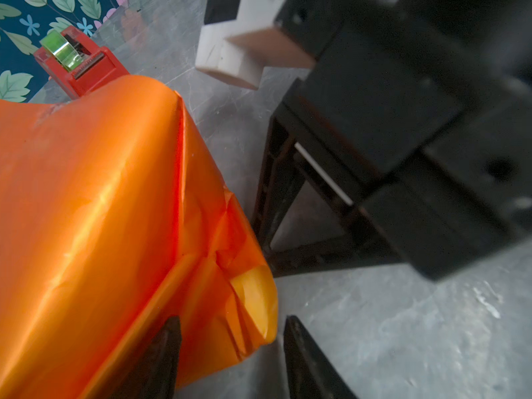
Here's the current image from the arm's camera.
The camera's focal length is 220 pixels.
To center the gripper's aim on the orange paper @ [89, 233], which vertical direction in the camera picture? up
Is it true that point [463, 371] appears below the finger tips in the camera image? yes
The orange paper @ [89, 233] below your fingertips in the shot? no
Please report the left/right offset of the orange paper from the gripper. 4.7 centimetres to the left
